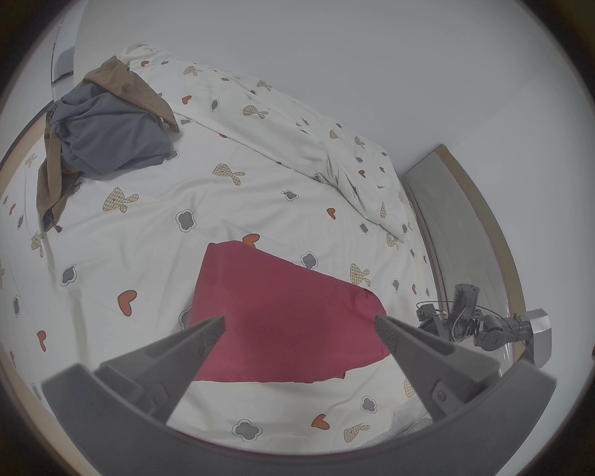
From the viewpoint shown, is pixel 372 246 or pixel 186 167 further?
pixel 372 246

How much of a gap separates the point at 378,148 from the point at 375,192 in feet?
1.744

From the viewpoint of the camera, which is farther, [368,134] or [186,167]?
[368,134]

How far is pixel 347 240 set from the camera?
0.469 metres

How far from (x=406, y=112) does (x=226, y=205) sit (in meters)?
1.118

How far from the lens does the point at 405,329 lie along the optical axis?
6.6cm

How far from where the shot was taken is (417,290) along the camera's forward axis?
552 mm

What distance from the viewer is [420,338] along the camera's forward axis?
54 millimetres

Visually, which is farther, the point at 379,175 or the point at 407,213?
the point at 407,213

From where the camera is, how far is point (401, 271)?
53.6cm

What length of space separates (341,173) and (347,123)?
1.890 ft

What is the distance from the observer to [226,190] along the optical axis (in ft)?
1.164

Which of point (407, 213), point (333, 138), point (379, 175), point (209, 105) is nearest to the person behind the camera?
point (209, 105)

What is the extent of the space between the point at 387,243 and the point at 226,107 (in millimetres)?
761

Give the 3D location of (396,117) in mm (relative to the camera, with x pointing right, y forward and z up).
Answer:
(601, 726, 732)

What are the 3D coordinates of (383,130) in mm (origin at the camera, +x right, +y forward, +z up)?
(542, 816, 679)

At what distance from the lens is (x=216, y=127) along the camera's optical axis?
1.404ft

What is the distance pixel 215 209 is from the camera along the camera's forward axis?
0.321 metres

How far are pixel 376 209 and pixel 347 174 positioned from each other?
0.164m

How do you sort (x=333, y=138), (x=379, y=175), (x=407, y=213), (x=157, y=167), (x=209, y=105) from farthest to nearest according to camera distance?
(x=407, y=213) → (x=379, y=175) → (x=333, y=138) → (x=209, y=105) → (x=157, y=167)

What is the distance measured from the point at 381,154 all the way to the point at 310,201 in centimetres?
69.3

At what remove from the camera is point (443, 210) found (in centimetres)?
73.2

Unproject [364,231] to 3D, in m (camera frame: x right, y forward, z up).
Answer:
(0.234, 0.531, 0.027)
